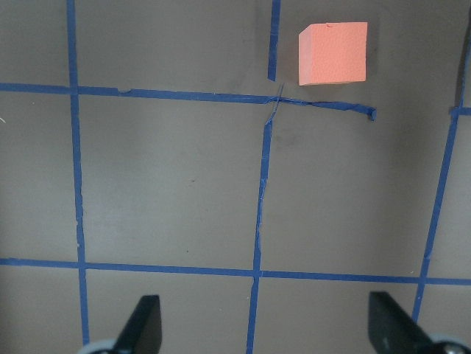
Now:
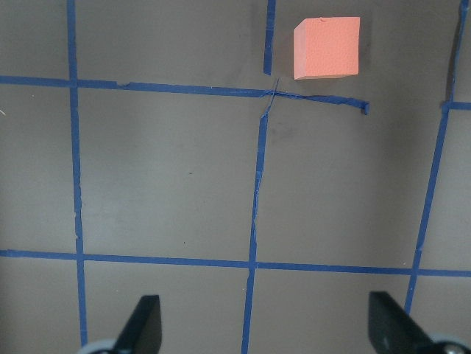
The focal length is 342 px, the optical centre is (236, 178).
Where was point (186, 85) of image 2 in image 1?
[189, 91]
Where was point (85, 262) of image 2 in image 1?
[87, 270]
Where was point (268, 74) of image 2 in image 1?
[273, 80]
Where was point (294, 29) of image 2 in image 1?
[299, 35]
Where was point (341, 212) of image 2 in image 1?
[348, 220]
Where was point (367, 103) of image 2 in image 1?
[374, 109]
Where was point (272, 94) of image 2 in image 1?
[277, 101]
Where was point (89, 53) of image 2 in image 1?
[90, 59]
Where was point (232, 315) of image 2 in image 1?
[236, 324]
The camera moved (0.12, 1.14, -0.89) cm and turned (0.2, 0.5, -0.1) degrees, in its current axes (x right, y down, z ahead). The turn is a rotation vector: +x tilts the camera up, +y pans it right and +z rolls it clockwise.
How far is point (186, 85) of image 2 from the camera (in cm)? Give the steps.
Same point in image 1: (189, 91)
Lens distortion: small
Without the rotation = (189, 91) rotated by (-0.2, -0.5, 0.1) degrees = (186, 92)
Disparity in y = 92 − 85 = 7 px, too small to triangulate
Depth ≈ 43.3 cm
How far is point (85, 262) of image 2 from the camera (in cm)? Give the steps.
Same point in image 1: (87, 270)
Lens distortion: small
Without the rotation = (87, 270) rotated by (-0.2, -0.5, 0.1) degrees = (83, 271)
Disparity in y = 271 − 262 = 9 px, too small to triangulate
Depth ≈ 48.6 cm
